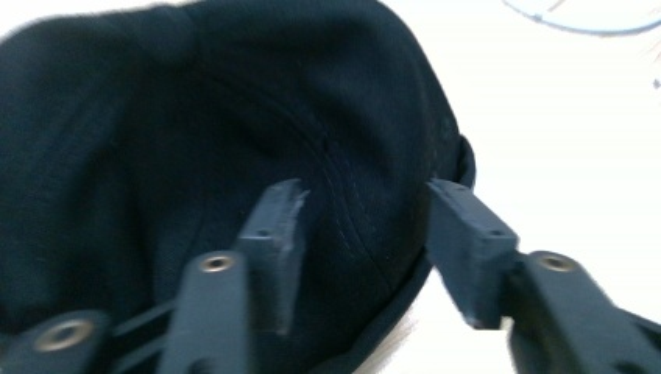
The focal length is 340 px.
Operator: Is pixel (x=619, y=198) set back farther from the camera than the cloth at (x=194, y=156)? Reply YES or NO.
Robot: YES
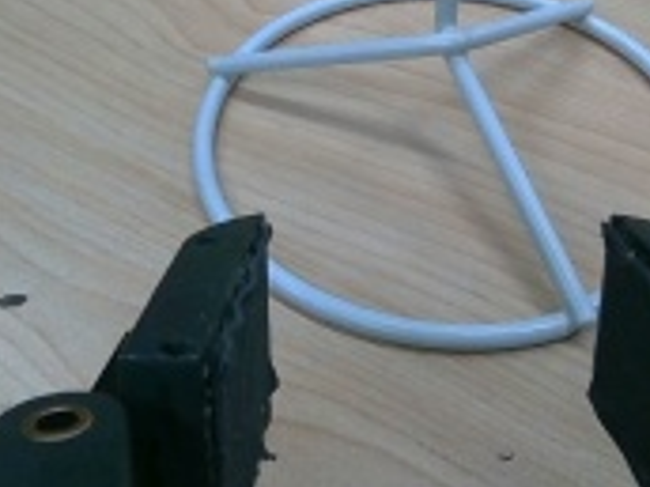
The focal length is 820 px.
Operator: Is pixel (x=20, y=171) set back farther from the camera than pixel (x=470, y=352)? Reply YES or NO.
Robot: YES
